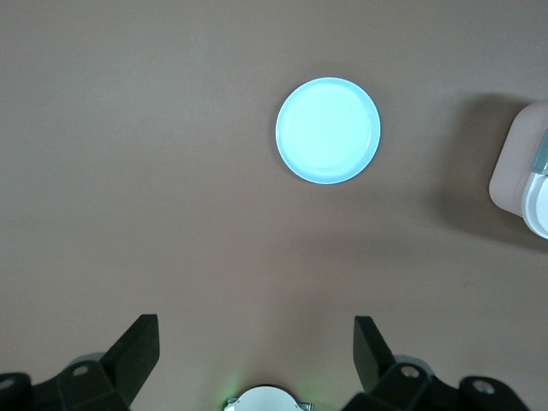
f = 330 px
Question: Would a 32 cm slot accommodate the light blue plate widthwise?
(1) Yes
(2) No
Answer: (1)

Question: depth from camera for the light blue plate
(1) 33.8 cm
(2) 105.9 cm
(3) 19.1 cm
(4) 59.8 cm
Answer: (4)

